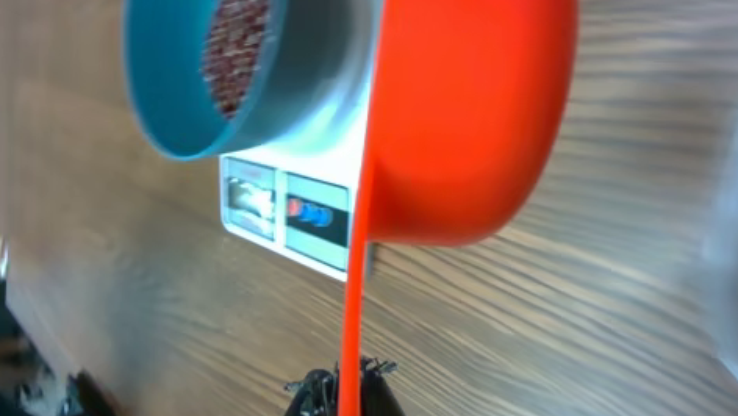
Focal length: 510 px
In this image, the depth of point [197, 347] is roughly forty-seven centimetres.
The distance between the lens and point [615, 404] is twenty-three centimetres.
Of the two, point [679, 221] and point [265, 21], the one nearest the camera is point [679, 221].
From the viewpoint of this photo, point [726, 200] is twenty centimetres away.
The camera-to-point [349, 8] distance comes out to twenty-seven centimetres.
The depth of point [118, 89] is fifty-eight centimetres.
